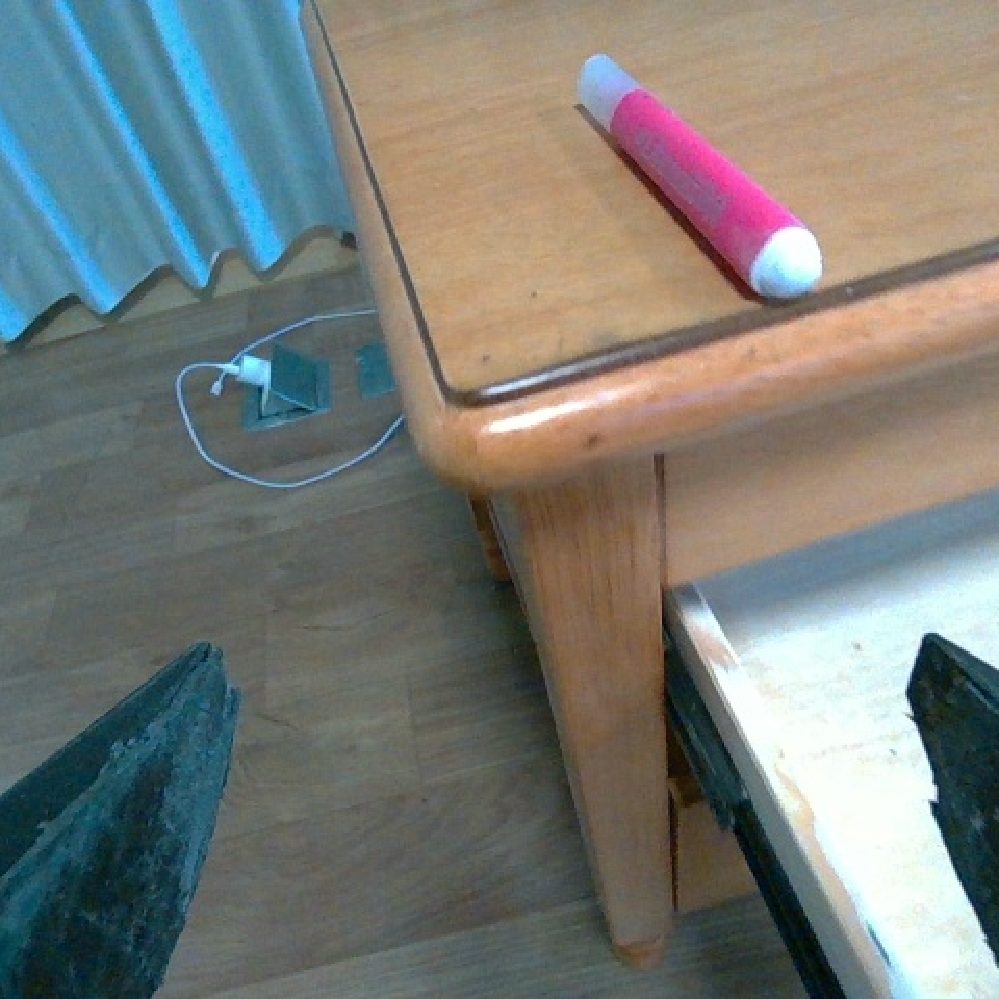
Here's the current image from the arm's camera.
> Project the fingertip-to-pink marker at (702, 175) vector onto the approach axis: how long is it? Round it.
Approximately 0.13 m
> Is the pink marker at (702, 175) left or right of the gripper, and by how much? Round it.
Right: 0.04 m
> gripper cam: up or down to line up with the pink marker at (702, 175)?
Up
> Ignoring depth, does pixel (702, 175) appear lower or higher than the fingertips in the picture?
Higher
